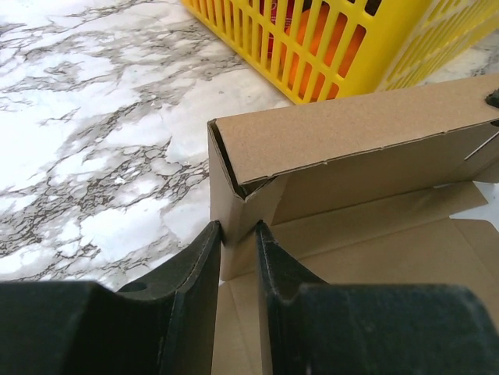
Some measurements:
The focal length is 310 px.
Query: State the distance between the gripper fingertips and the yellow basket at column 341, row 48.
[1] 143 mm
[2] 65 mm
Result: [1]
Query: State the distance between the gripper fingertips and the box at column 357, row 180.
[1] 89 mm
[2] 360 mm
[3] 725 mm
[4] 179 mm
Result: [1]
